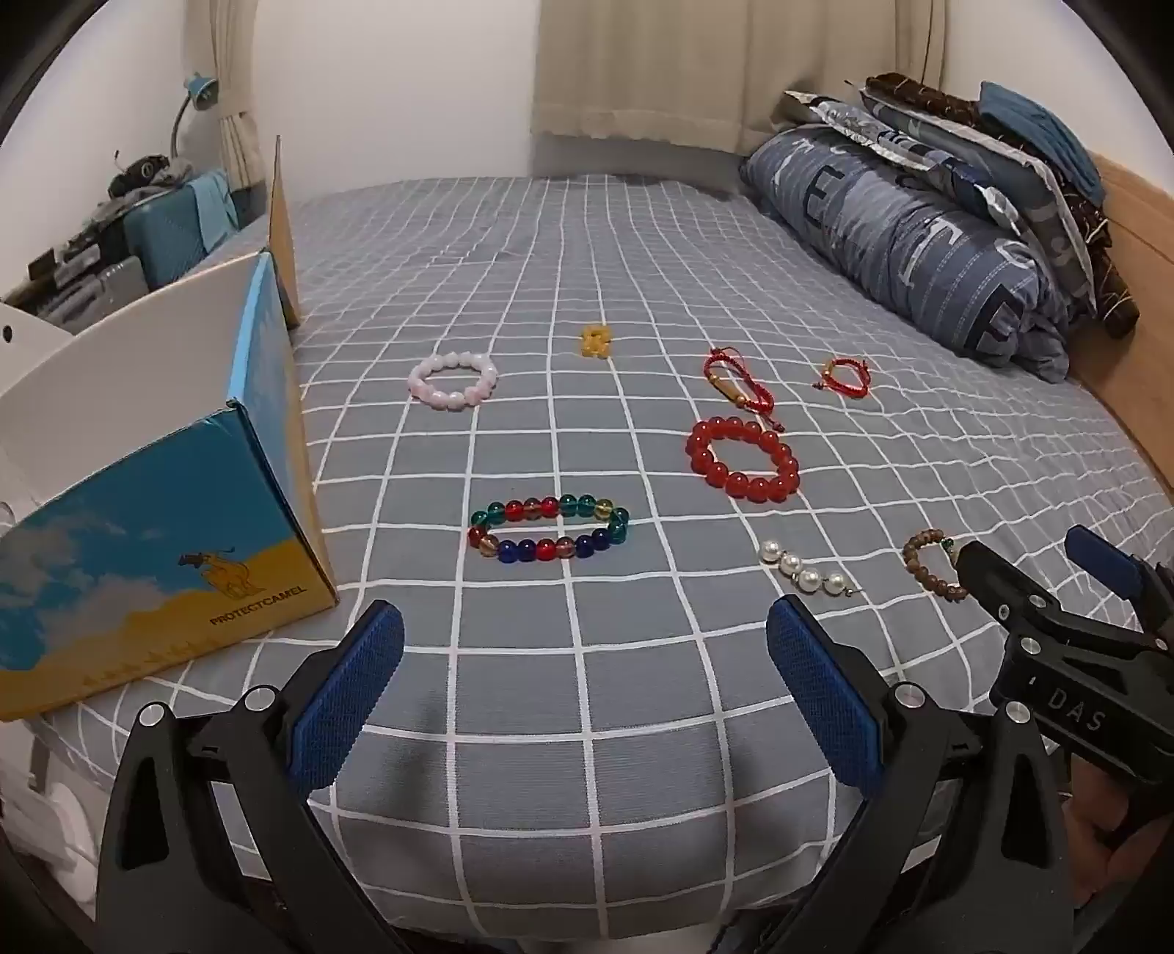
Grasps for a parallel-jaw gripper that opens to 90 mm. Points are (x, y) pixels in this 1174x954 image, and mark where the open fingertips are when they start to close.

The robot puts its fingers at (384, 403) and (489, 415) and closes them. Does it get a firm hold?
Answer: No

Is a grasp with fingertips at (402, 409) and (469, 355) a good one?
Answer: Yes

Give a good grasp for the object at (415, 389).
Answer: [[395, 393], [511, 375]]

